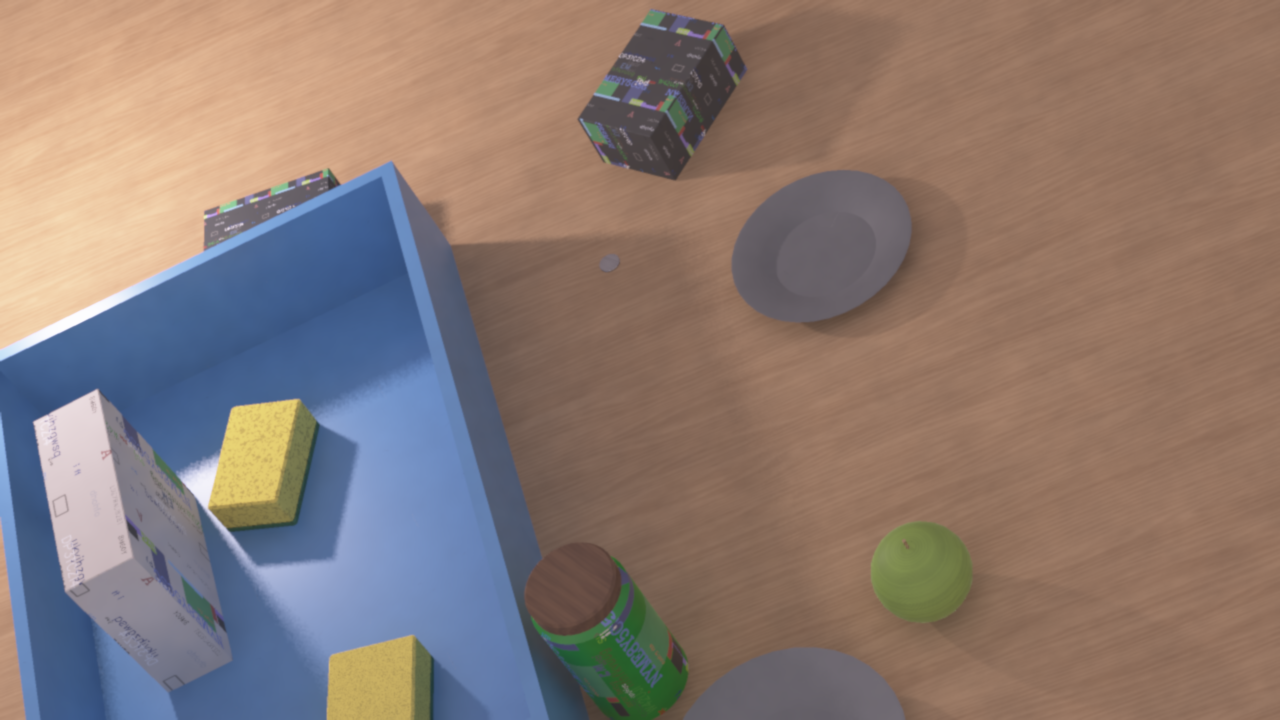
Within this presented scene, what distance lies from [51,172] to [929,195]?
91.8cm

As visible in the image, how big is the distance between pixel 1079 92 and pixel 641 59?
38.1 cm

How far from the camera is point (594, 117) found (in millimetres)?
2409

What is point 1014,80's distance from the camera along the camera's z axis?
2339mm

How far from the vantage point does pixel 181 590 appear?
2.243 meters

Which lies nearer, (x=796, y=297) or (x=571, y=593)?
(x=571, y=593)

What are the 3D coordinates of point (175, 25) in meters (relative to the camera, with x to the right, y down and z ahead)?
(-0.461, -0.332, 2.794)

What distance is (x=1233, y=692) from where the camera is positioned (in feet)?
6.361

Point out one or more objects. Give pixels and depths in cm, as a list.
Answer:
- sponge (264,466): 234.4 cm
- plate (821,246): 230.7 cm

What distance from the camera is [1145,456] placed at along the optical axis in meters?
2.077

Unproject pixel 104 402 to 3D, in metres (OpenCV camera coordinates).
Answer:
(-0.435, 0.035, 2.288)

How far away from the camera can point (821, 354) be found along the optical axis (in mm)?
2247

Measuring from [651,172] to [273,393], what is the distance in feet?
1.246

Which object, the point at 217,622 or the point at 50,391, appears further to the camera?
the point at 50,391

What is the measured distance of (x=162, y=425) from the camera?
8.113 feet

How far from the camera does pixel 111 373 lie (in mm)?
2467

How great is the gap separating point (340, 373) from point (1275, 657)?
871 millimetres
